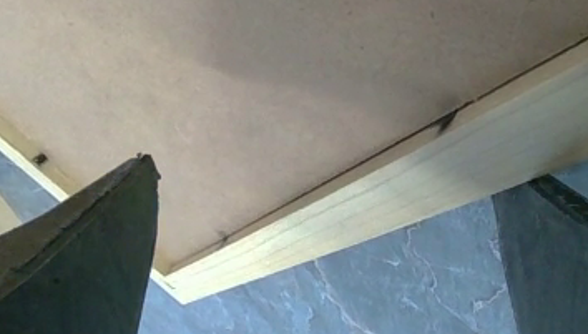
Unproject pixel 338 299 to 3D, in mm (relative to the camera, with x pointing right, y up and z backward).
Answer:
(16, -45, -254)

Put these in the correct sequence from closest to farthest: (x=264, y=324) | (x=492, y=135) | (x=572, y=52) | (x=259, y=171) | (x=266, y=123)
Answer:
(x=572, y=52), (x=492, y=135), (x=266, y=123), (x=259, y=171), (x=264, y=324)

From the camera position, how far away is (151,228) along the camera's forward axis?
0.478 ft

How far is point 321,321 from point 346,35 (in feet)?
0.53

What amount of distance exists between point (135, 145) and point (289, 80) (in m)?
0.09

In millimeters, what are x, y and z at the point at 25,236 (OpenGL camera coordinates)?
(-37, -9, -104)

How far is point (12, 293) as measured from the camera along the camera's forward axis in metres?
0.09

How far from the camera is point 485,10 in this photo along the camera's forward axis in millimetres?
116

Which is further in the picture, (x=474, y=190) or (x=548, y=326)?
(x=474, y=190)

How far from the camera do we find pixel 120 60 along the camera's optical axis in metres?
0.20

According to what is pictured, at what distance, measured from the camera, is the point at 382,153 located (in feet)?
0.54

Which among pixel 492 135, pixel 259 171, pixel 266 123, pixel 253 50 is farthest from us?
pixel 259 171

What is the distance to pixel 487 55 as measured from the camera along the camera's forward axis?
0.12 m

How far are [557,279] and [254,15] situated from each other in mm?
81

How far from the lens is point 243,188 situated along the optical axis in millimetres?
215

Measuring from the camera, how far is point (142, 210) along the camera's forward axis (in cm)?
13.8

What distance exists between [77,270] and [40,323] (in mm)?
12

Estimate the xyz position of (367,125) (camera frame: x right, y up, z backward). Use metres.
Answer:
(0.017, 0.009, -0.160)

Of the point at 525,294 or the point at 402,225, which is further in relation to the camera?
the point at 402,225

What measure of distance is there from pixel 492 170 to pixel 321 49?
4.3cm

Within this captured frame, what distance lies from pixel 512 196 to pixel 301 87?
0.05 meters

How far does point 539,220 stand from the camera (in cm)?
11.8
